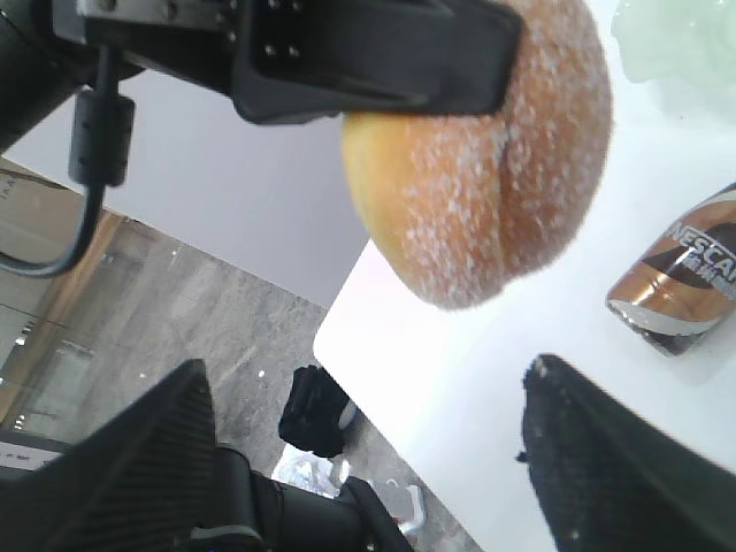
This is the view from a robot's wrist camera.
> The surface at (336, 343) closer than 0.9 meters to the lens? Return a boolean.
True
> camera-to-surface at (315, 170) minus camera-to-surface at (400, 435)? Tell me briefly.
By about 0.654 meters.
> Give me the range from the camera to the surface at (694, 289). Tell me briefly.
Roughly 0.339 meters from the viewpoint.
